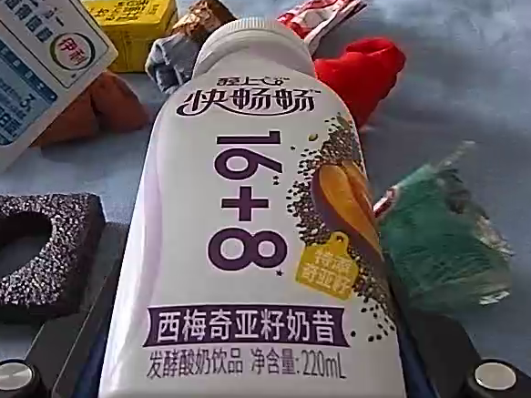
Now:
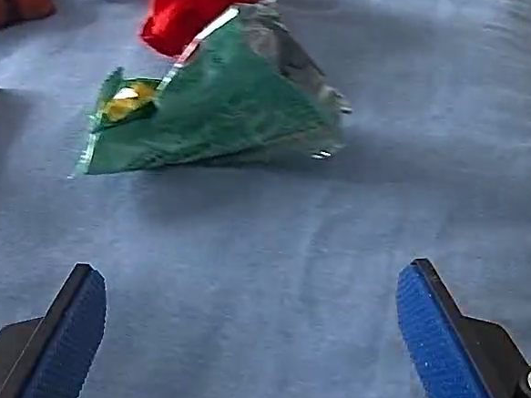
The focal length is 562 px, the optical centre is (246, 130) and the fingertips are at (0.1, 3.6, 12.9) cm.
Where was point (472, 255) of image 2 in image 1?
out of view
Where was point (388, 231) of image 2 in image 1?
out of view
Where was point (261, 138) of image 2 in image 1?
[428, 286]
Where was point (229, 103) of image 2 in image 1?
[401, 255]
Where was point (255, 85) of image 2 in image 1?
[434, 237]
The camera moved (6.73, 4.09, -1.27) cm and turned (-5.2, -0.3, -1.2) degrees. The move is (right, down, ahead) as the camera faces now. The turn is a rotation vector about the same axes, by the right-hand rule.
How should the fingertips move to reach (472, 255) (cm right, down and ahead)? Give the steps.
In image 1: out of view, so can't triangulate
Depth: about 18.7 cm
Right of the camera: about 8.1 cm
Down from the camera: about 4.5 cm
Offset = (right, down, depth) - fingertips = (8.1, 4.5, 18.7) - (0.1, 3.6, 12.9) = (8.0, 0.9, 5.8) cm
Between the fingers? no
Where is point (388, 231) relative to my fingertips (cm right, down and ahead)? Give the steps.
In image 1: out of view, so can't triangulate
Depth: about 19.7 cm
Right of the camera: about 5.2 cm
Down from the camera: about 3.7 cm
Offset = (right, down, depth) - fingertips = (5.2, 3.7, 19.7) - (0.1, 3.6, 12.9) = (5.1, 0.1, 6.8) cm
Between the fingers? no
